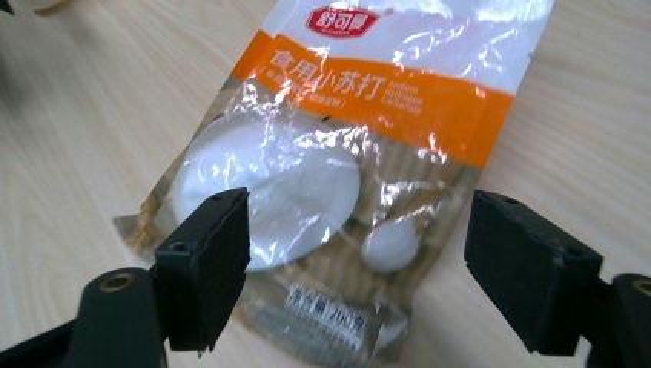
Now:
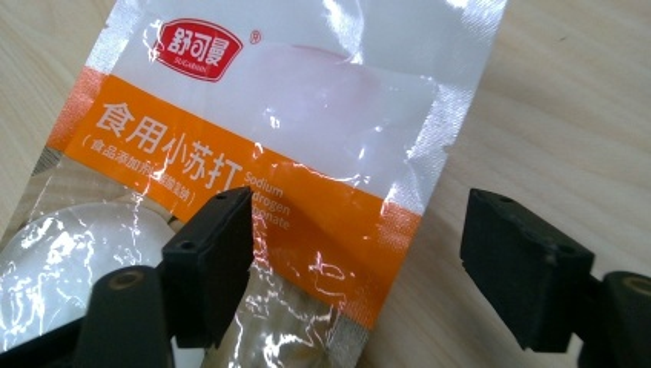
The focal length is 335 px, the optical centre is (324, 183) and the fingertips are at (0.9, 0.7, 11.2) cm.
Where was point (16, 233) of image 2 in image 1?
[208, 124]
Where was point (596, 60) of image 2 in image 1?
[602, 45]
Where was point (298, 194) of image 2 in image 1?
[430, 89]
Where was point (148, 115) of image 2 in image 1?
[304, 59]
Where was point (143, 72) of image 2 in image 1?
[300, 36]
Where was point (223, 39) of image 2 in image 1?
[363, 14]
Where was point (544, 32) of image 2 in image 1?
[567, 30]
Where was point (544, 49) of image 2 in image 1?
[568, 39]
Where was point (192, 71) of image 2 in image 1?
[337, 35]
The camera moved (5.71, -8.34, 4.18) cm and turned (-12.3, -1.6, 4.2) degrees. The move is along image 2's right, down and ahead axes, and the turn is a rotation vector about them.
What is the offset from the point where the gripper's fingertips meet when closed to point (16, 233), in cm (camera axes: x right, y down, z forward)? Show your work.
Match in image 1: (208, 124)
Lens distortion: small
Without the rotation = (208, 124) rotated by (12.3, 1.6, -4.2) degrees = (205, 56)
Parallax in x = 205 − 16 = 189 px
Pixels from centre = 205 − 324 = -119 px
Depth = (focal length × move right − pixels from centre × move ahead) ÷ parallax = (335 × 5.71 − (-119) × 4.18) ÷ 189 = (1912.85 − (-497.42)) ÷ 189 = 2410.27 ÷ 189 = 12.8 cm
Right of the camera = (x − centre x) × depth ÷ focal length = (16 − 324) × 12.8 ÷ 335 = -11.8 cm
Down from the camera = (y − centre y) × depth ÷ focal length = (233 − 183) × 12.8 ÷ 335 = 1.9 cm
Offset = (right, down, depth) − fingertips = (-11.8, 1.9, 12.8) − (0.9, 0.7, 11.2) = (-12.7, 1.2, 1.6) cm
If I closed now, would that point be between the fingertips? no
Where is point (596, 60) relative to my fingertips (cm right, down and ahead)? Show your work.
Match in image 1: (602, 45)
Lens distortion: small
Without the rotation = (602, 45) rotated by (12.3, 1.6, -4.2) degrees = (642, -79)
Parallax in y = -79 − 60 = -139 px
Pixels from centre = -79 − 183 = -262 px
Depth = (focal length × move down − pixels from centre × move ahead) ÷ parallax = (335 × (-8.34) − (-262) × 4.18) ÷ (-139) = (-2793.9 − (-1095.16)) ÷ (-139) = -1698.74 ÷ (-139) = 12.2 cm
Right of the camera = (x − centre x) × depth ÷ focal length = (596 − 324) × 12.2 ÷ 335 = 9.9 cm
Down from the camera = (y − centre y) × depth ÷ focal length = (60 − 183) × 12.2 ÷ 335 = -4.5 cm
Offset = (right, down, depth) − fingertips = (9.9, -4.5, 12.2) − (0.9, 0.7, 11.2) = (9.0, -5.2, 1.0) cm
If I closed now, would that point be between the fingertips? no
